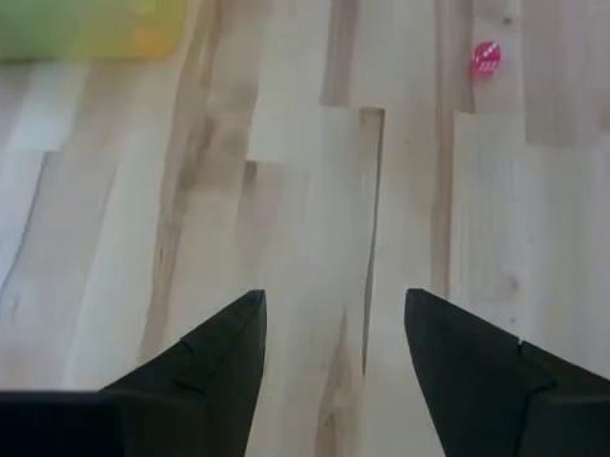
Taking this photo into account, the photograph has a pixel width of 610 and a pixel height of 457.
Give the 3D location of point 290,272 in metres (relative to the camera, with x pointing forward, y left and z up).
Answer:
(0.245, 0.009, -0.026)

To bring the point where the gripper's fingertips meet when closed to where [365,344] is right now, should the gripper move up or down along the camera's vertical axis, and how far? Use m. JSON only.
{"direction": "down", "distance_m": 0.045}

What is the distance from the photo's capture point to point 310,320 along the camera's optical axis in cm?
23.5

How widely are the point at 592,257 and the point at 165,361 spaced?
24.7 cm

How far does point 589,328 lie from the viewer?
0.722ft

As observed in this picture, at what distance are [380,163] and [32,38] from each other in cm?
25.5

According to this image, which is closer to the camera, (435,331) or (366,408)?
(435,331)

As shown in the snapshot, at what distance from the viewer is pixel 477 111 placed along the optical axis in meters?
0.264

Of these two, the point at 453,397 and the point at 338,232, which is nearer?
the point at 453,397

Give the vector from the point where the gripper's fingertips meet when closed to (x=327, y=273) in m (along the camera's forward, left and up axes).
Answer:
(0.133, -0.004, -0.006)

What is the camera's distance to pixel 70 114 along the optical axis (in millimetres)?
293

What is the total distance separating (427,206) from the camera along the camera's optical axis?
0.815 feet

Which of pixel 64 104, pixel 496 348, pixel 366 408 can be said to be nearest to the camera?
pixel 496 348

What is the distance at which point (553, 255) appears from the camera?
0.233 m

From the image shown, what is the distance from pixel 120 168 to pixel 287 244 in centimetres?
12.8

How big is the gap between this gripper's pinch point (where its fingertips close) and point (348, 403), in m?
0.134

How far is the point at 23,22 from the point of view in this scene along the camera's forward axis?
0.265 m

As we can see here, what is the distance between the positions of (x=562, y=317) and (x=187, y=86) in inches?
10.87

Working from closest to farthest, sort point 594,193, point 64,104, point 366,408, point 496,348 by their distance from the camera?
point 496,348 → point 366,408 → point 594,193 → point 64,104

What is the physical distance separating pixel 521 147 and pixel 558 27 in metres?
0.096

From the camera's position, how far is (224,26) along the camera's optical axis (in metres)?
0.303

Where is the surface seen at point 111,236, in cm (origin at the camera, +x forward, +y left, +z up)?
(26.2, 12.4, -0.5)

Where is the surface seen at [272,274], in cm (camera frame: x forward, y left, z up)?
(24.5, 1.9, -2.8)

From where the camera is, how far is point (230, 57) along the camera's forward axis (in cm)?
29.4

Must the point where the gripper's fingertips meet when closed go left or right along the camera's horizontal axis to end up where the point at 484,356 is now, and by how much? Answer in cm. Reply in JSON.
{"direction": "right", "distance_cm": 2.2}

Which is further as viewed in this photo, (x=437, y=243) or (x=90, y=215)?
(x=90, y=215)

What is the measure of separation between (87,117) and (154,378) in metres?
0.285
